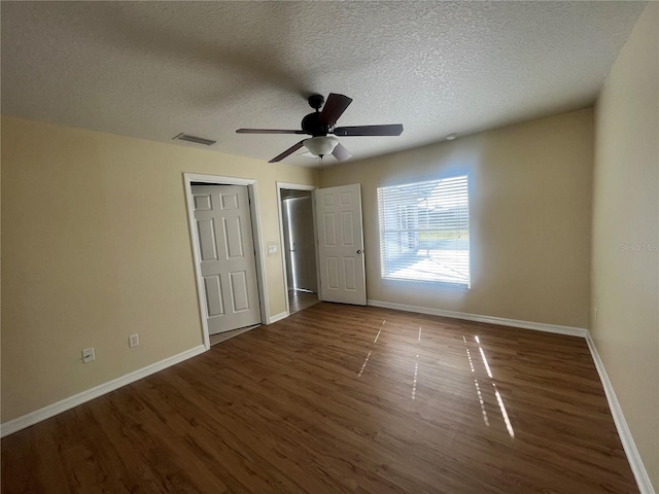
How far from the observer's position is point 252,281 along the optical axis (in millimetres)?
3711

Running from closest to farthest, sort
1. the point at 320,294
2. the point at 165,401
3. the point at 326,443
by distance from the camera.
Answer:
the point at 326,443 → the point at 165,401 → the point at 320,294

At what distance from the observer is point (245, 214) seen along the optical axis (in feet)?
11.8

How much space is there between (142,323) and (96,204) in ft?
3.97

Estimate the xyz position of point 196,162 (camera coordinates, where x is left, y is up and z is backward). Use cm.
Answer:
(155, 99, -300)

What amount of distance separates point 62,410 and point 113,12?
2.88 metres

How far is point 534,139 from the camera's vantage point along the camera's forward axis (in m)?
2.82

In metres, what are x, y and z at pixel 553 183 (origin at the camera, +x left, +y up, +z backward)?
(-2.40, 0.68, -2.77)

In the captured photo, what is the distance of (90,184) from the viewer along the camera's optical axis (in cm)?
229

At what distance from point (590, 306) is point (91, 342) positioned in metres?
4.81

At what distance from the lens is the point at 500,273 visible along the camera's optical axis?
3150 millimetres

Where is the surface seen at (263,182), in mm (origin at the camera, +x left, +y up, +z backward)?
(952, 923, -3699)

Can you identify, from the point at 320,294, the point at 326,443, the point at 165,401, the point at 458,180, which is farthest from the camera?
the point at 320,294

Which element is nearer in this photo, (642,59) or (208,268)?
(642,59)

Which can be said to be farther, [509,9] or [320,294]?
[320,294]

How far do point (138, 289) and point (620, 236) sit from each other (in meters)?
3.94

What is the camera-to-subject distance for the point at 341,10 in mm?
1212

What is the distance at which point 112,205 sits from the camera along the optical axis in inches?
95.0

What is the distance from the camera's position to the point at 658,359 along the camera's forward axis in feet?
3.67

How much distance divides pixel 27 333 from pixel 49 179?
4.02 ft

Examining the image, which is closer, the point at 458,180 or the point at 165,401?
the point at 165,401

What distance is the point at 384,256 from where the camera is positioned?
4125 millimetres

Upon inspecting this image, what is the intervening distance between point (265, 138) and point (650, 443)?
3427 millimetres
